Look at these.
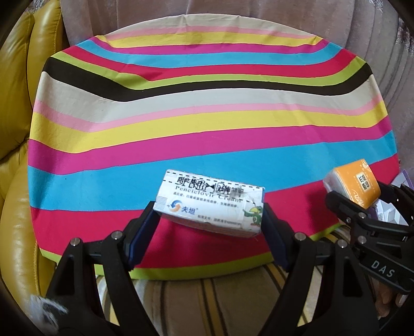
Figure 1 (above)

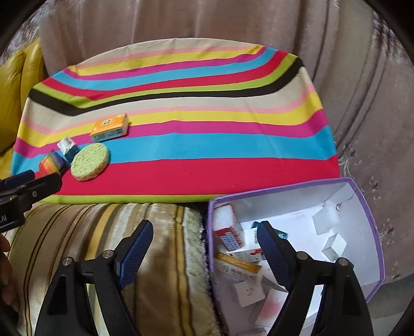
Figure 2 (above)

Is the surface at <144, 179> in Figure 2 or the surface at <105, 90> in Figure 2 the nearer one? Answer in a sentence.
Between the surface at <105, 90> in Figure 2 and the surface at <144, 179> in Figure 2, the nearer to the camera turns out to be the surface at <144, 179> in Figure 2.

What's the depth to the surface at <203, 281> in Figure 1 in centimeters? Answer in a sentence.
The image puts the surface at <203, 281> in Figure 1 at a depth of 11.2 cm.

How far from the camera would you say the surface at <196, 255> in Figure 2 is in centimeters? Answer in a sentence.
The surface at <196, 255> in Figure 2 has a depth from the camera of 15.3 cm.

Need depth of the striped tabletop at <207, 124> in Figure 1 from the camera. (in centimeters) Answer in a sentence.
The distance from the camera to the striped tabletop at <207, 124> in Figure 1 is 23.6 cm.

